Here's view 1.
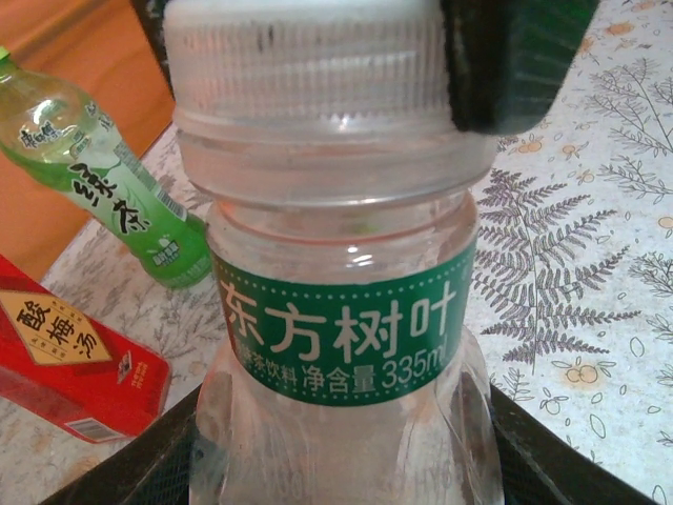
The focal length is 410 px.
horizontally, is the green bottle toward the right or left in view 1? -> left
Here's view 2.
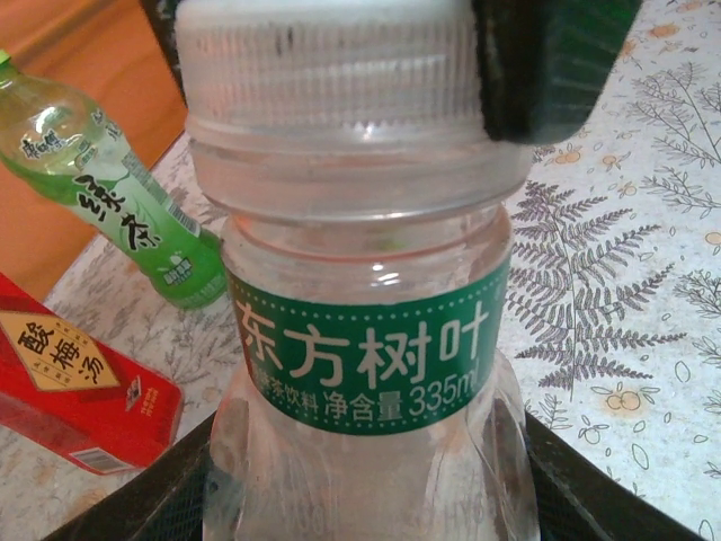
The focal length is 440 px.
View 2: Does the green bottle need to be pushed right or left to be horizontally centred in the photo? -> right
